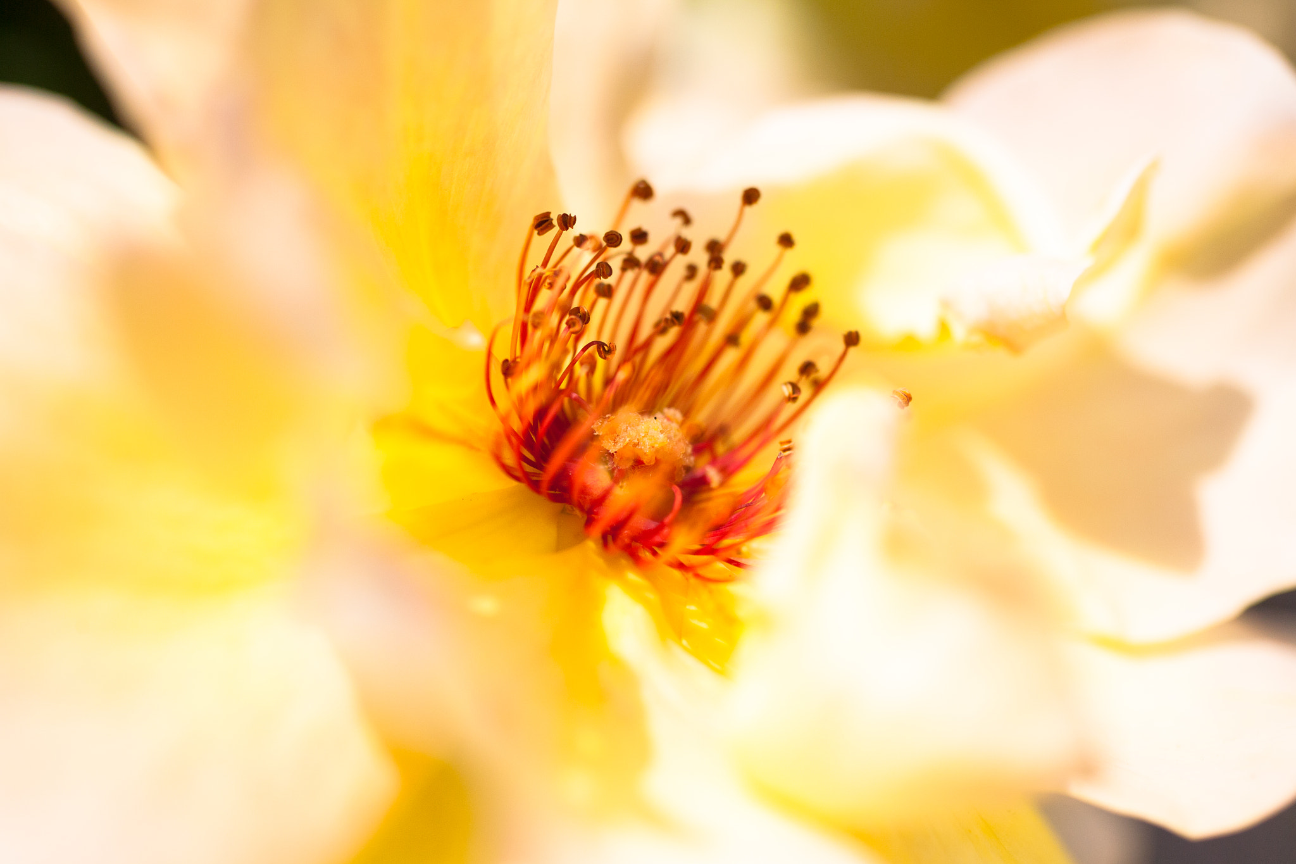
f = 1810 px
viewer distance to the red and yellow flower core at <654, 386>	10.2 centimetres.
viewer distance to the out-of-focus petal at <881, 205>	9.8 centimetres.
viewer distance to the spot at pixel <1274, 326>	10.2 centimetres.
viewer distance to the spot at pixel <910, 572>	7.5 centimetres.
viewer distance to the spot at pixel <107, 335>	7.8 centimetres.
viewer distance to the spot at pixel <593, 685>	8.5 centimetres.
